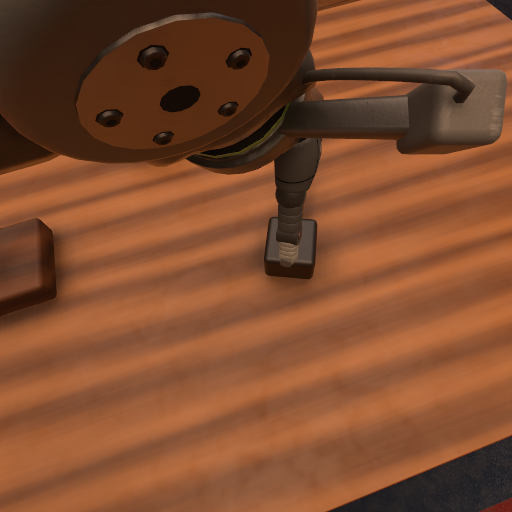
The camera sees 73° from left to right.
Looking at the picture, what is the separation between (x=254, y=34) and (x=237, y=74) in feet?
0.035

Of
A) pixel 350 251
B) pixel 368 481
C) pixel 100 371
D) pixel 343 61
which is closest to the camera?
pixel 368 481

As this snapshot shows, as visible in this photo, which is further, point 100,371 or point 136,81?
point 100,371

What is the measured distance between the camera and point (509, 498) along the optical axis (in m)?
0.897

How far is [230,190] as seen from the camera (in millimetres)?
462

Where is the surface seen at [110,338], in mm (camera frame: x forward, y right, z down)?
(377, -158, 89)

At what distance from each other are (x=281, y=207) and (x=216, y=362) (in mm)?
209

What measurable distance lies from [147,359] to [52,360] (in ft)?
0.338

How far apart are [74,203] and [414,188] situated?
44.7 cm

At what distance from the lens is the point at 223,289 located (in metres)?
0.396

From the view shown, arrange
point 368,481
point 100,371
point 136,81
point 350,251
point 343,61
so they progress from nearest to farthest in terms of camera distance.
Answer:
point 136,81
point 368,481
point 100,371
point 350,251
point 343,61

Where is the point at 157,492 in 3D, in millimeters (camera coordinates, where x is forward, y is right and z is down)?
(308, -87, 209)

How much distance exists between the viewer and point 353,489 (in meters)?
0.300

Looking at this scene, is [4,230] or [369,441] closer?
[369,441]

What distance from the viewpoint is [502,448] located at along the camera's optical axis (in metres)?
0.949

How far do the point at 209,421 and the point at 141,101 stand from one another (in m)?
0.325

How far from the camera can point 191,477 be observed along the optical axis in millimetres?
312

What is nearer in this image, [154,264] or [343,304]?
[343,304]

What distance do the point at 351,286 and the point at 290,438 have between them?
167 millimetres

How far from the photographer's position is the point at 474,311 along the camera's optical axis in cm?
36.6

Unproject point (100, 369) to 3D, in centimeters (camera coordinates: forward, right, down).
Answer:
(36.2, -16.2, 11.8)

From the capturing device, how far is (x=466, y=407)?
32.4cm

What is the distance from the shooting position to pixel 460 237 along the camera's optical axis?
16.05 inches
